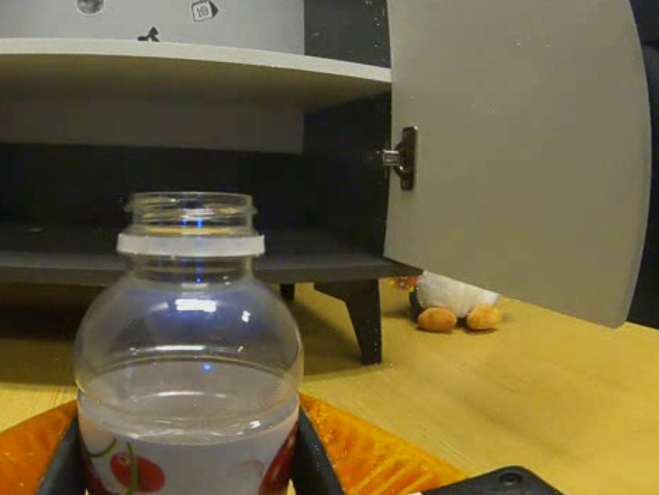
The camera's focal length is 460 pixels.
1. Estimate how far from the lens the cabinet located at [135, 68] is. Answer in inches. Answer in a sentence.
The cabinet located at [135, 68] has a depth from the camera of 13.2 in.
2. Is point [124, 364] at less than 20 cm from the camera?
yes
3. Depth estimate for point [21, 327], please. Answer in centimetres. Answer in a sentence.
The distance from the camera to point [21, 327] is 43.8 cm.
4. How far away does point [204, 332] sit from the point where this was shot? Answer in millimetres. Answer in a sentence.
The camera sees point [204, 332] at a depth of 102 mm.
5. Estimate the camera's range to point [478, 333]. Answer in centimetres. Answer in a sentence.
Point [478, 333] sits 60.7 cm from the camera.
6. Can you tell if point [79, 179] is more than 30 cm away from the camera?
yes
